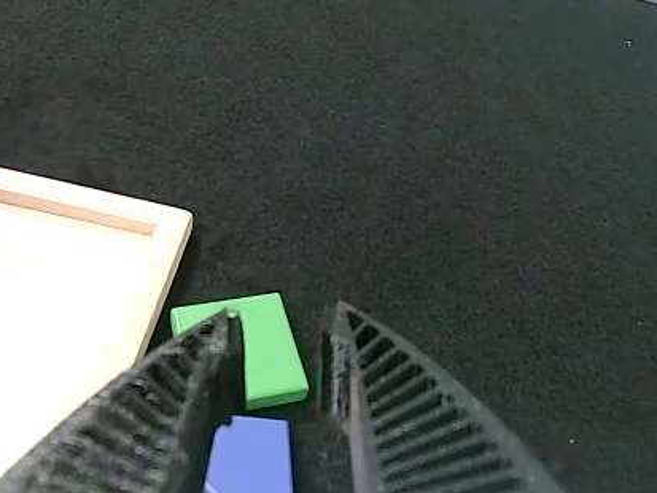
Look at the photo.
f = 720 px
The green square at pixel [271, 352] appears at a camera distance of 217 millimetres.
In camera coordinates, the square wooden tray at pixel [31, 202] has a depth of 238 millimetres.
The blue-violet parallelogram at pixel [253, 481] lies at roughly 189 millimetres from the camera.
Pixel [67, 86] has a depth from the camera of 283 millimetres.
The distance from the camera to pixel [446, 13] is 359 millimetres.
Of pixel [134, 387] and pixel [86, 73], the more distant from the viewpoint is pixel [86, 73].
